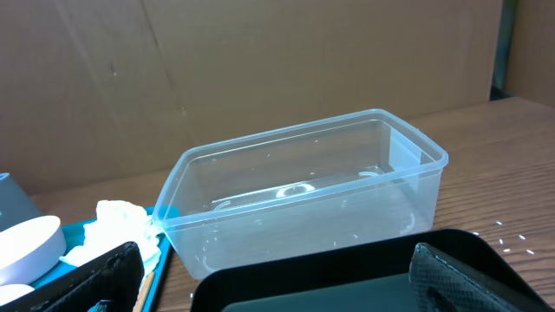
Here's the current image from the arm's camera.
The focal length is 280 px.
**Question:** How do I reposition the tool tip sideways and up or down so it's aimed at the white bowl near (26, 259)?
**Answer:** Left 31.2 cm; down 19.3 cm

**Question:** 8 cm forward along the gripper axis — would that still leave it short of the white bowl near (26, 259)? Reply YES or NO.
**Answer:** YES

